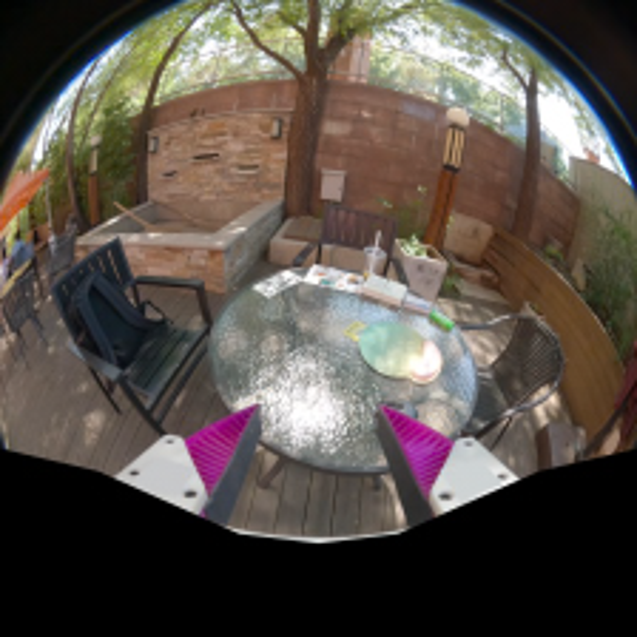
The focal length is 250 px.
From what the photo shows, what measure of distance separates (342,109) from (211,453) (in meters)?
3.936

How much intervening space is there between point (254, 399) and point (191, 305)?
1815 millimetres

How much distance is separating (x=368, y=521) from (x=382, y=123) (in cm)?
417.5

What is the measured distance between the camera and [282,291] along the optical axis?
0.804 meters

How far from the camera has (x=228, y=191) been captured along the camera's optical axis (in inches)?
127.28

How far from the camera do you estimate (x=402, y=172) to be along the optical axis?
3032 mm

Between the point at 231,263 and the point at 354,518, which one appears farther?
the point at 231,263

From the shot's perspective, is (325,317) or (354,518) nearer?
(325,317)

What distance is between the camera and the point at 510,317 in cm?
100.5

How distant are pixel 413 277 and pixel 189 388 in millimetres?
1911

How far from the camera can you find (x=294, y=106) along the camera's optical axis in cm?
241.1

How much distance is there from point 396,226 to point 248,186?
2627 mm

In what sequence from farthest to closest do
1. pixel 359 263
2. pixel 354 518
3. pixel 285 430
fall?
pixel 359 263 → pixel 354 518 → pixel 285 430

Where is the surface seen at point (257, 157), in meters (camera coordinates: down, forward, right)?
(-2.258, 2.909, -0.869)

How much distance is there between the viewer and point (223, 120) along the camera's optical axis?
2.538 meters

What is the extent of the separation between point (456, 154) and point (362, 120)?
1.658 m

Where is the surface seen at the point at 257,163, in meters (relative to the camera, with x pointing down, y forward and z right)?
(-2.186, 2.962, -0.873)

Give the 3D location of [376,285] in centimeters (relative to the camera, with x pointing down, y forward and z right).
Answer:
(-11.3, 86.1, 20.5)

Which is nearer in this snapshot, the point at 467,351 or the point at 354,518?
the point at 467,351

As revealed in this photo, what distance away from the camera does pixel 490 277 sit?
2924 millimetres

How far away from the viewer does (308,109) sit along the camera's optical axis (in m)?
2.410

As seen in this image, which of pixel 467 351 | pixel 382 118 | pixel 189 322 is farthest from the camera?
pixel 382 118

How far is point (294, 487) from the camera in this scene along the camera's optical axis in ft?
3.151
